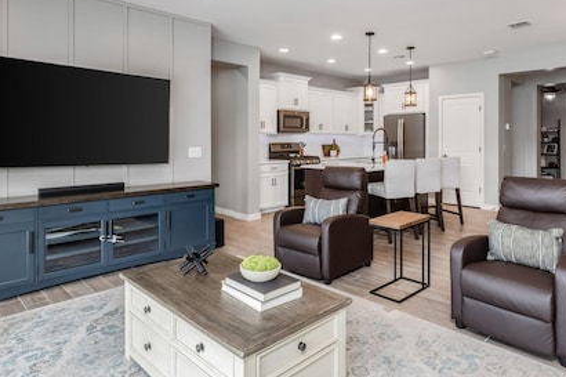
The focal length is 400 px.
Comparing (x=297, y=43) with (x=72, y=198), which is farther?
(x=297, y=43)

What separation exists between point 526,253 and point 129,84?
399cm

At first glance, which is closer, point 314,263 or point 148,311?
point 148,311

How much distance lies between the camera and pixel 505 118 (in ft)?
23.0

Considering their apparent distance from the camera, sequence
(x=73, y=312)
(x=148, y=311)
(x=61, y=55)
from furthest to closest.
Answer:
1. (x=61, y=55)
2. (x=73, y=312)
3. (x=148, y=311)

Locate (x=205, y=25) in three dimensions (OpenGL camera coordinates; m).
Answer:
(-0.98, 2.08, -4.96)

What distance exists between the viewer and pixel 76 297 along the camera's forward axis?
11.5 feet

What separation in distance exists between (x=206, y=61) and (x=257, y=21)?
2.70 ft

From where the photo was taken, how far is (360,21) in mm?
4776

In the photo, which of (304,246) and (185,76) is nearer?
(304,246)

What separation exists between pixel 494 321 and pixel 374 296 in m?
1.03

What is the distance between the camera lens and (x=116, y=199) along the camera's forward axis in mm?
3958

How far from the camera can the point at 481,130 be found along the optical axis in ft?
22.8

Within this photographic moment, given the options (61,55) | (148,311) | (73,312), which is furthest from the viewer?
(61,55)

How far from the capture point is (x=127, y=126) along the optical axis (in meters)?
4.34

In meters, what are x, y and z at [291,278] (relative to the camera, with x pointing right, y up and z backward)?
(0.05, -0.46, -2.14)

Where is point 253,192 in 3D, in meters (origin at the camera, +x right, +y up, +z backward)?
(-0.46, -0.05, -6.53)

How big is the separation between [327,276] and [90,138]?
8.90 ft

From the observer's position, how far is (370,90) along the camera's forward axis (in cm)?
531

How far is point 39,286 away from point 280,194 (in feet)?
13.9

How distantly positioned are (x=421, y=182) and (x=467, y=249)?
8.86 feet

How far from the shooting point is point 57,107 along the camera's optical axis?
3.84m

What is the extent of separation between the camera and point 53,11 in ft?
12.6
